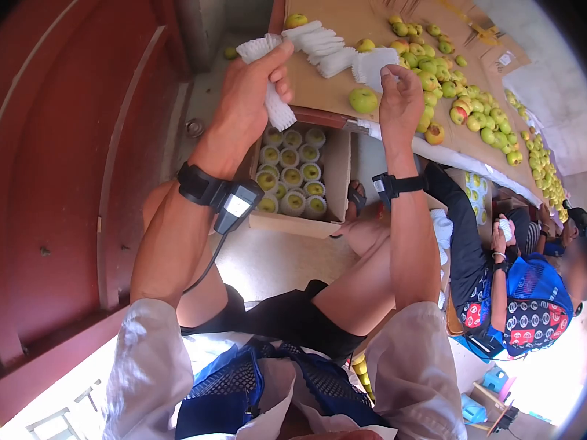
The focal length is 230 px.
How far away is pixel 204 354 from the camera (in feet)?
1.194

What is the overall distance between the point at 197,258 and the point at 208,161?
126 mm

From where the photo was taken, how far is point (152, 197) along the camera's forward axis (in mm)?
279

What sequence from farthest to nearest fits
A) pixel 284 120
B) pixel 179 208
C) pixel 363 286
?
1. pixel 363 286
2. pixel 284 120
3. pixel 179 208

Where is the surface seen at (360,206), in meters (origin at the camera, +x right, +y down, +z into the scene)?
(0.256, -0.051, 0.832)

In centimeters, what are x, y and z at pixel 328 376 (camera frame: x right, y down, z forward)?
(5.6, 22.6, 26.8)

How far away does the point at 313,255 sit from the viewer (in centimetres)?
84.5

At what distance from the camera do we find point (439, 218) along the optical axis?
0.708 m

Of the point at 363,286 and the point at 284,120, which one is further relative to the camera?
the point at 363,286

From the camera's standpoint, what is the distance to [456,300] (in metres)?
0.640

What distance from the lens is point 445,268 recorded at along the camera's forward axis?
68.7cm

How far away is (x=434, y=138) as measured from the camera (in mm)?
462

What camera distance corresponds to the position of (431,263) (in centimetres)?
29.1

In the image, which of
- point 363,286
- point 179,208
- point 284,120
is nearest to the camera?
point 179,208

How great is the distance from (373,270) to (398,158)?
21.5 centimetres

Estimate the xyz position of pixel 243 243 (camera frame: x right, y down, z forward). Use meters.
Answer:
(-0.178, 0.084, 0.791)

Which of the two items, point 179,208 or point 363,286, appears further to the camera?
point 363,286

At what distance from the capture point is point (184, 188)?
0.221m

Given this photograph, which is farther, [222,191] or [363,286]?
[363,286]

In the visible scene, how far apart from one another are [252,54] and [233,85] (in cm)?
5.1

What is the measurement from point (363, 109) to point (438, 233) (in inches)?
21.72

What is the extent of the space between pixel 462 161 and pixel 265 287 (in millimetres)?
797

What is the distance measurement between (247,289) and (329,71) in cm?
72.3
